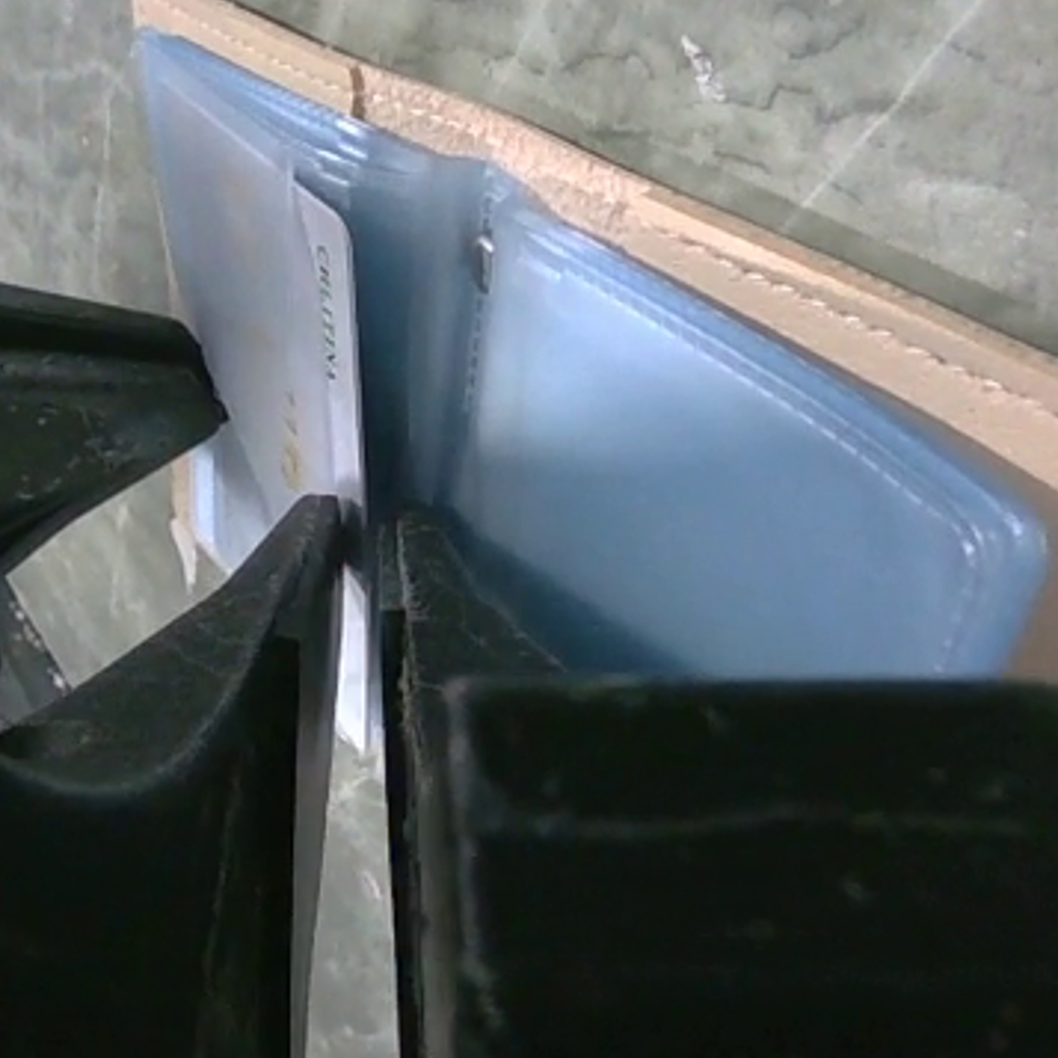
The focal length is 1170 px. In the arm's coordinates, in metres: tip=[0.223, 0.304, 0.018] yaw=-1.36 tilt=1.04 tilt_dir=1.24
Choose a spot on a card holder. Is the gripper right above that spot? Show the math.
Card holder: pixel (677, 493)
Where the gripper would land: (383, 511)
Gap right in the picture ≈ 0.046 m
Gap up in the picture ≈ 0.024 m
Picture right, in the arm's axes = (cos(yaw), sin(yaw)) = (cos(-1.36), sin(-1.36)) = (0.209, -0.978)
Picture up, in the arm's axes = (-sin(yaw), cos(yaw)) = (0.978, 0.209)
Move = gap right * picture right + gap up * picture up = 0.046 * (0.209, -0.978) + 0.024 * (0.978, 0.209) = (0.033, -0.040) m
New position = tip + move = (0.223, 0.304) + (0.033, -0.040) = (0.256, 0.264) m
Distance to move = sqrt(0.033^2 + (-0.040)^2) = 0.052 m
Lined up (within 0.02 m)? 0.052 >= 0.02, so no
